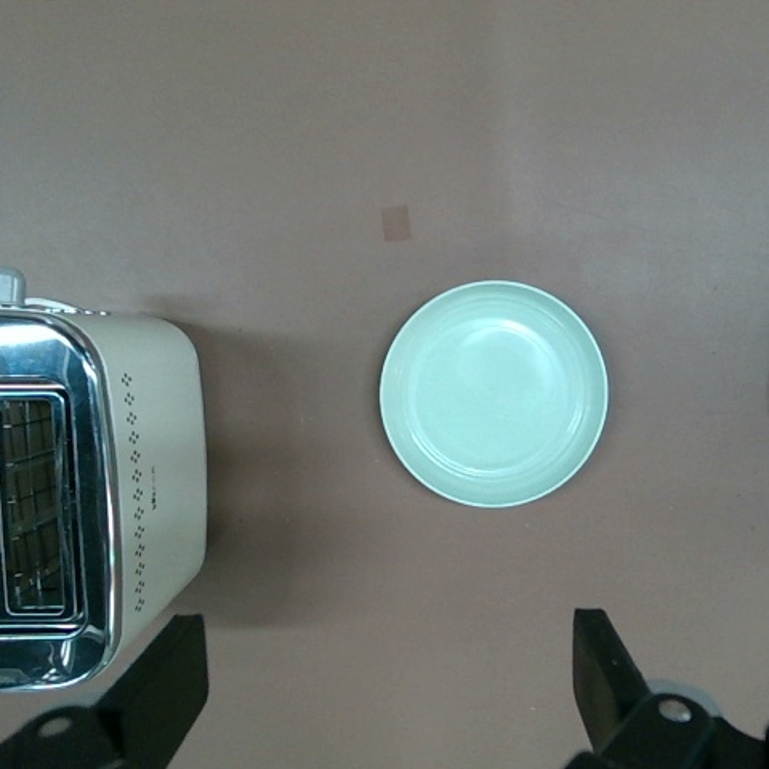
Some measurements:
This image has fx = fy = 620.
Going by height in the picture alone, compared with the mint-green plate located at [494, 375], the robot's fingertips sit lower.
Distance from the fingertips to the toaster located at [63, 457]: 12.3 inches.
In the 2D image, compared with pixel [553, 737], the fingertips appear higher.
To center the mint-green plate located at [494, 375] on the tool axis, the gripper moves 2.5 inches to the right and 1.6 inches up.
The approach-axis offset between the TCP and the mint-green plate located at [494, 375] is 15.7 inches.
